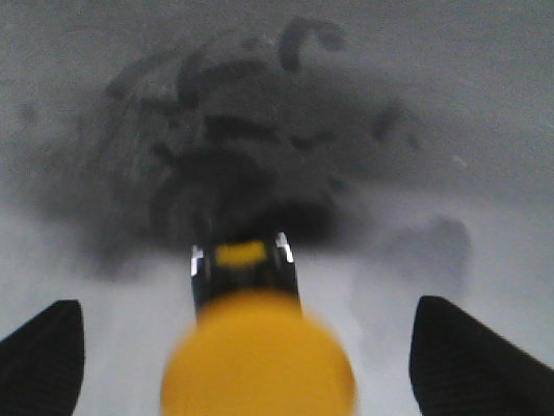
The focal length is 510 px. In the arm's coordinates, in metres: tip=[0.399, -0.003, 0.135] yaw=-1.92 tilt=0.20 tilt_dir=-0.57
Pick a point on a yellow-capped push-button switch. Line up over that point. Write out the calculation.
Yellow-capped push-button switch: at (259, 380)
Where the gripper would land: (249, 336)
Offset right in the image ≈ 0.002 m
Offset up in the image ≈ -0.002 m
Image right, in the arm's axes = (cos(yaw), sin(yaw)) = (cos(-1.92), sin(-1.92)) = (-0.342, -0.940)
Image up, in the arm's axes = (-sin(yaw), cos(yaw)) = (0.940, -0.342)
Move = offset right × image right + offset up × image up = 0.002 × (-0.342, -0.940) + (-0.002) × (0.940, -0.342) = (-0.003, -0.001) m
Target = tip + move = (0.399, -0.003) + (-0.003, -0.001) = (0.396, -0.004) m
Length of the move = √((-0.003)² + (-0.001)²) = 0.003 m
Lined up to begin with (within 0.02 m)? 0.003 < 0.02, so yes
